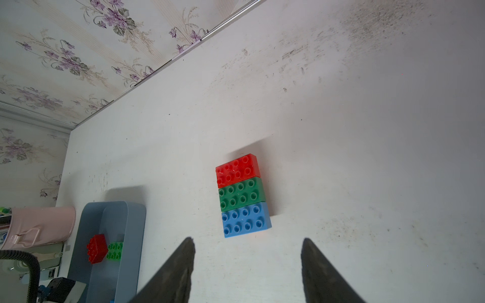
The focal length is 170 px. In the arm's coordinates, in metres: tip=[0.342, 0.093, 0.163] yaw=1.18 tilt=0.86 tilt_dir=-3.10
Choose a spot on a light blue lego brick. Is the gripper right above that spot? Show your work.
Light blue lego brick: at (248, 219)
Going straight down, the gripper lands at: (295, 223)
Offset right in the picture ≈ -0.053 m
Offset up in the picture ≈ 0.006 m
Picture right, in the arm's axes = (cos(yaw), sin(yaw)) = (cos(1.18), sin(1.18)) = (0.381, 0.925)
Picture up, in the arm's axes = (-sin(yaw), cos(yaw)) = (-0.925, 0.381)
Move = offset right × picture right + offset up × picture up = -0.053 × (0.381, 0.925) + 0.006 × (-0.925, 0.381) = (-0.026, -0.047) m
Target = tip + move = (0.342, 0.093) + (-0.026, -0.047) = (0.316, 0.046) m
Distance to move = √((-0.026)² + (-0.047)²) = 0.054 m
Lined up (within 0.02 m)? 0.054 ≥ 0.02, so no
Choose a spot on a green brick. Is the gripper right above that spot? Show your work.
Green brick: at (243, 194)
Going straight down, the gripper lands at: (295, 223)
Offset right in the picture ≈ -0.060 m
Offset up in the picture ≈ 0.036 m
Picture right, in the arm's axes = (cos(yaw), sin(yaw)) = (cos(1.18), sin(1.18)) = (0.381, 0.925)
Picture up, in the arm's axes = (-sin(yaw), cos(yaw)) = (-0.925, 0.381)
Move = offset right × picture right + offset up × picture up = -0.060 × (0.381, 0.925) + 0.036 × (-0.925, 0.381) = (-0.056, -0.042) m
Target = tip + move = (0.342, 0.093) + (-0.056, -0.042) = (0.286, 0.051) m
Distance to move = √((-0.056)² + (-0.042)²) = 0.070 m
Lined up (within 0.02 m)? 0.070 ≥ 0.02, so no
